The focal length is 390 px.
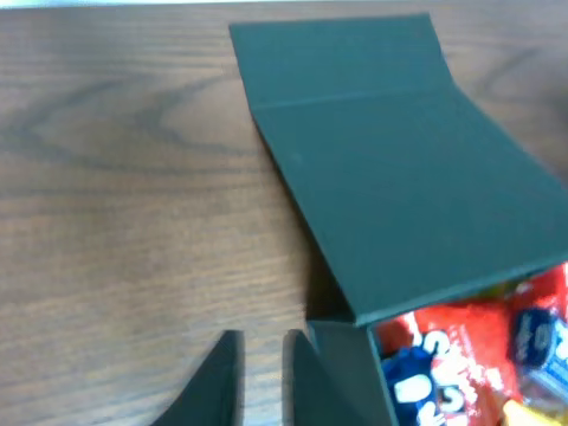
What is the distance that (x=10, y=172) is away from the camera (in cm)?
24.0

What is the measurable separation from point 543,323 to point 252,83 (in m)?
0.260

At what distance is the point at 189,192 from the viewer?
0.273m

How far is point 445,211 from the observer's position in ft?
0.857

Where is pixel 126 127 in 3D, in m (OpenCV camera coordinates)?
(-0.114, -0.062, 0.269)

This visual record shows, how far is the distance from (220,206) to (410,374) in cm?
16.1

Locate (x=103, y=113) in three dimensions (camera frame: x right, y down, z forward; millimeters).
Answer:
(-129, -72, 267)

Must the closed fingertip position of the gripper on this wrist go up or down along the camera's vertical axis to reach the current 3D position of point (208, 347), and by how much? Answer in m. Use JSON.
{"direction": "down", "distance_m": 0.055}

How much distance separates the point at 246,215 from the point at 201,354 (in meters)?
0.100

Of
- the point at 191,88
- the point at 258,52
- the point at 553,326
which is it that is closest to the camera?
the point at 553,326

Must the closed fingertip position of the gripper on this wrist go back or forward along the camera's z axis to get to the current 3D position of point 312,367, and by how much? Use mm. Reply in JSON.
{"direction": "back", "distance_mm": 23}

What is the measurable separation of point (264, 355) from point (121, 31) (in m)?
0.262

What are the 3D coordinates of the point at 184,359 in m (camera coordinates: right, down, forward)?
(-0.065, 0.095, 0.246)

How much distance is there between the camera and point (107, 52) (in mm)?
278

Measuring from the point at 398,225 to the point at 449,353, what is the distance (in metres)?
0.083

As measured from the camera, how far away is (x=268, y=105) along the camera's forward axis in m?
0.307

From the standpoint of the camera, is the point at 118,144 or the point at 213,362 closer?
the point at 213,362

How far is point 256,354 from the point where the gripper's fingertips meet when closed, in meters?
0.178

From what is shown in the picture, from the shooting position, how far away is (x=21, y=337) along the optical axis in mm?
221

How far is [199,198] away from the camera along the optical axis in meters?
0.274

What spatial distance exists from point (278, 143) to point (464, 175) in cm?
13.8

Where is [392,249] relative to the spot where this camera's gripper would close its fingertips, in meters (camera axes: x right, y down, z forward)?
(0.071, -0.012, 0.139)

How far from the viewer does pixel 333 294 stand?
0.943 ft

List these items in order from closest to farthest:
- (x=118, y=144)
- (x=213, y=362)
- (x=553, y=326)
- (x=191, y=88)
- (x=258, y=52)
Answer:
1. (x=213, y=362)
2. (x=553, y=326)
3. (x=118, y=144)
4. (x=191, y=88)
5. (x=258, y=52)

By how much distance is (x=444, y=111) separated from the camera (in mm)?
351

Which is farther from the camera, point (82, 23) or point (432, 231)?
point (82, 23)

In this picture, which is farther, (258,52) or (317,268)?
(258,52)
